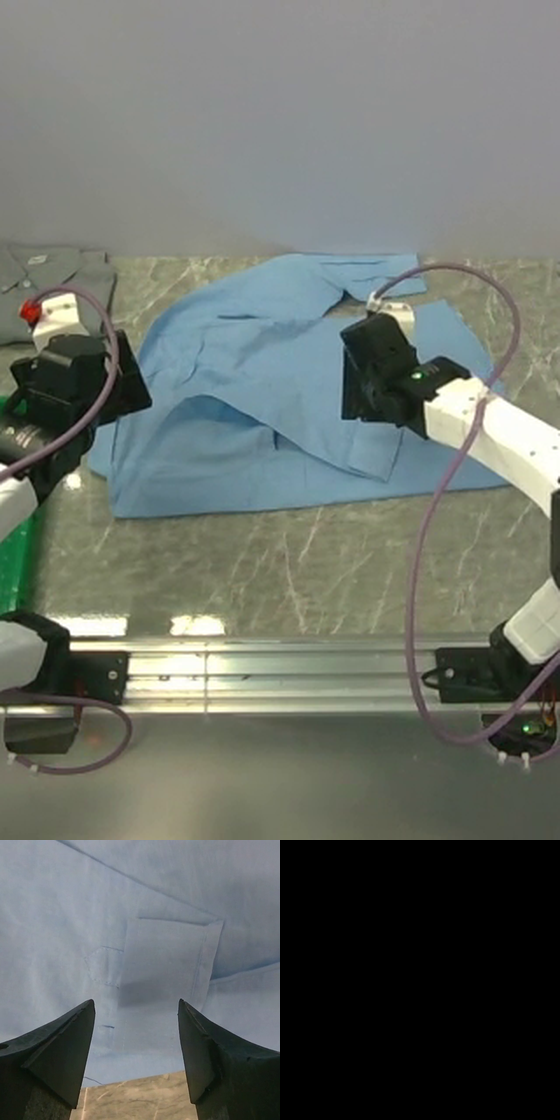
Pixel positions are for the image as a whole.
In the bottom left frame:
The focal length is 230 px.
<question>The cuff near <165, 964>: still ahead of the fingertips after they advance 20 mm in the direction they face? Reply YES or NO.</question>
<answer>YES</answer>
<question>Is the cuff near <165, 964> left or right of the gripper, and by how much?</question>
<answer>About 0.023 m to the right.</answer>
